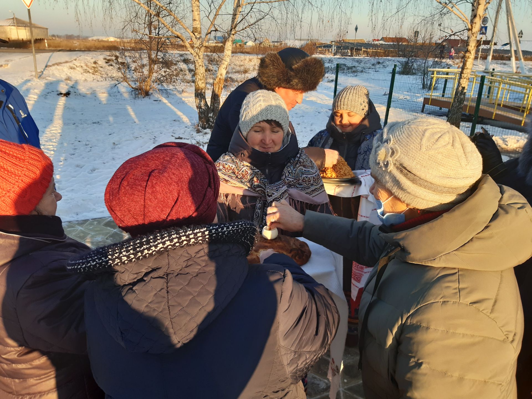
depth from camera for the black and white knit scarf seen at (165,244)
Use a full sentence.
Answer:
The black and white knit scarf seen at (165,244) sits 85.4 centimetres from the camera.
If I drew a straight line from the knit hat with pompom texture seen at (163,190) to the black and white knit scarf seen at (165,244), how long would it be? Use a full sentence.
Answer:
Taking depth into account, the knit hat with pompom texture seen at (163,190) and the black and white knit scarf seen at (165,244) are 10.9 centimetres apart.
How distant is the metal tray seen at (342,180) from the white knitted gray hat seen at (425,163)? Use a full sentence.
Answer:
The segment joining the white knitted gray hat seen at (425,163) and the metal tray seen at (342,180) has a length of 93.1 centimetres.
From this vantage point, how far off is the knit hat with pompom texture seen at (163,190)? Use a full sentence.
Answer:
Along the camera's viewing axis, the knit hat with pompom texture seen at (163,190) is 87.8 centimetres out.
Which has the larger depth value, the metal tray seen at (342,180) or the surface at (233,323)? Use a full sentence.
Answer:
In this photo, of the metal tray seen at (342,180) and the surface at (233,323), the more distant one is the metal tray seen at (342,180).
